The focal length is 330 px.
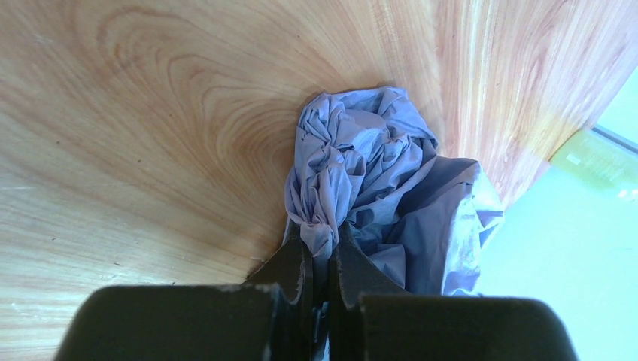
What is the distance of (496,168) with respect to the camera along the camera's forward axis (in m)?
0.395

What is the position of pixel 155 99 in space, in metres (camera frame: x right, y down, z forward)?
(-0.046, -0.023, 0.088)

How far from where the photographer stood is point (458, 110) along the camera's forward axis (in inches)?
8.52

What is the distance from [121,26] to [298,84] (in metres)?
0.057

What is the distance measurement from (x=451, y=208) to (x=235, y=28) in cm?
10.6

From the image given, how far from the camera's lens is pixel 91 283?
11.6 cm

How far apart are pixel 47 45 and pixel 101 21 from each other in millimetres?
12

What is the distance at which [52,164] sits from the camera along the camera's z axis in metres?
0.082

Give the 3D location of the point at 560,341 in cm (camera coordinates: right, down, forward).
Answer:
(2.3, 1.5, 3.1)

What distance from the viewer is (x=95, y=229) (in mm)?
102

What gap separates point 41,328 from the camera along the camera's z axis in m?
0.115

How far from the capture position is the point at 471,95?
214mm

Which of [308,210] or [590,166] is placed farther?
[590,166]

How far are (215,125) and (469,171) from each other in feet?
0.368

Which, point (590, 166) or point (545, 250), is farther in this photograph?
point (545, 250)

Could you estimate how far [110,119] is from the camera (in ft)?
0.276

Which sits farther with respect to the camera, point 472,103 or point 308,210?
point 472,103

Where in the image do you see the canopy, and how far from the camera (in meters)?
(361, 169), 0.137 meters
